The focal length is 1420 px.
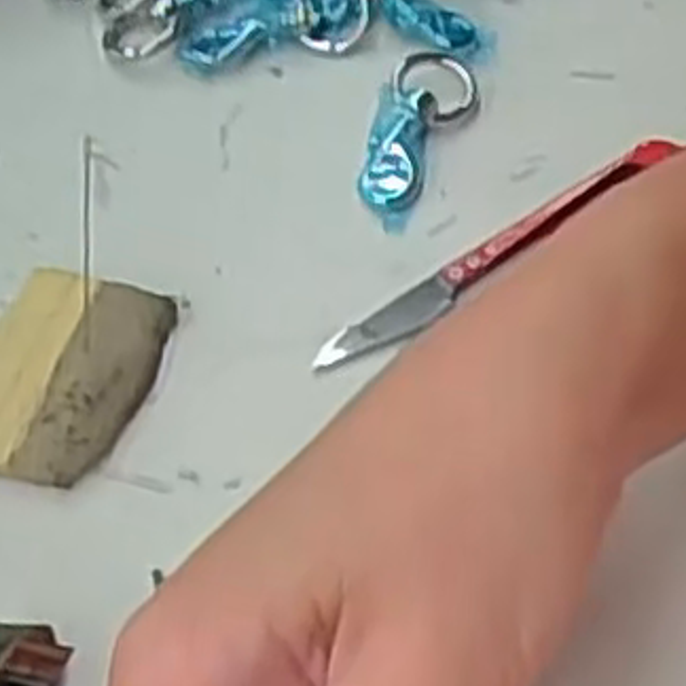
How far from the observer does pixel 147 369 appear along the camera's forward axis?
336 mm

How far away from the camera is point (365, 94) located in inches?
15.06

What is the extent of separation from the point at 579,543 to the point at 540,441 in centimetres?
1.7

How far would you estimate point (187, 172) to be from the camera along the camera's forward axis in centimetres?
37.4

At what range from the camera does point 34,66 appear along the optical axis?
0.404m

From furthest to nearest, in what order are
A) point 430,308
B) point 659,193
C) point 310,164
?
point 310,164 > point 430,308 > point 659,193

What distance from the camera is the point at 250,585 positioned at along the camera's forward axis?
0.737 feet

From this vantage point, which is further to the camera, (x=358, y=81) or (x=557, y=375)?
(x=358, y=81)

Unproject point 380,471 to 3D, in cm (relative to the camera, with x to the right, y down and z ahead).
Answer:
(0.6, 2.0, 22.6)

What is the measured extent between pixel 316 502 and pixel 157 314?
126 mm

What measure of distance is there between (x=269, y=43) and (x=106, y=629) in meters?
0.173

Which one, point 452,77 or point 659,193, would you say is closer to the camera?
point 659,193

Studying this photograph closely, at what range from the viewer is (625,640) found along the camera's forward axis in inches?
11.13

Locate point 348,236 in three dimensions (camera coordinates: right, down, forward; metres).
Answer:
(0.001, -0.027, 0.356)

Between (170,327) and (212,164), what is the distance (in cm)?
5.4

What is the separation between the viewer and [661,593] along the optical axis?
11.26 inches

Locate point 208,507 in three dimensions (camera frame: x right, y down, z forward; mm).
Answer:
(-29, 36, 316)

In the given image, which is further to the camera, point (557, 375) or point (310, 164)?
point (310, 164)

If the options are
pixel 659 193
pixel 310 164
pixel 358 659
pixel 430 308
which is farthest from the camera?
pixel 310 164

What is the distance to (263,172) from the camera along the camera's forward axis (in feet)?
1.216

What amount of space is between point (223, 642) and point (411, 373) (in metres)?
0.052

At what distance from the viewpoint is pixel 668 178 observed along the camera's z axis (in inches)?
10.52

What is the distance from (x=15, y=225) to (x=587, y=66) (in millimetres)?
157
